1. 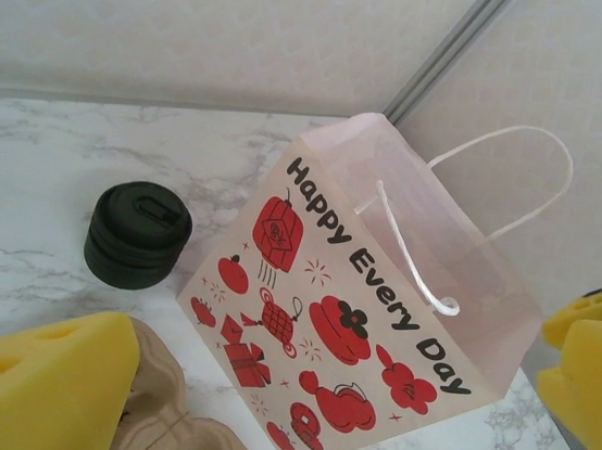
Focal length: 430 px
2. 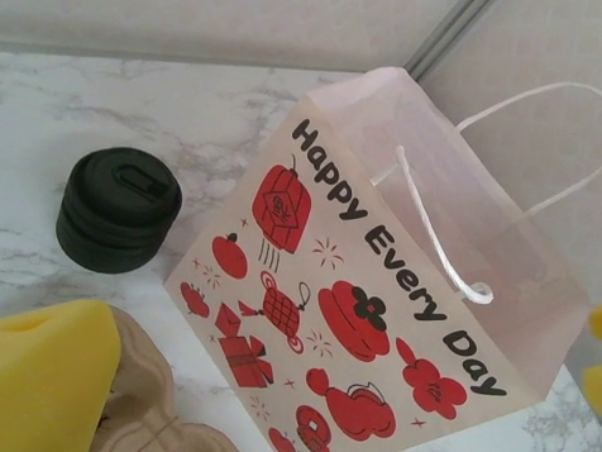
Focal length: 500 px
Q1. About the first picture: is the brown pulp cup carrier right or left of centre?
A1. left

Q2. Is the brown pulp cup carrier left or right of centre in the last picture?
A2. left

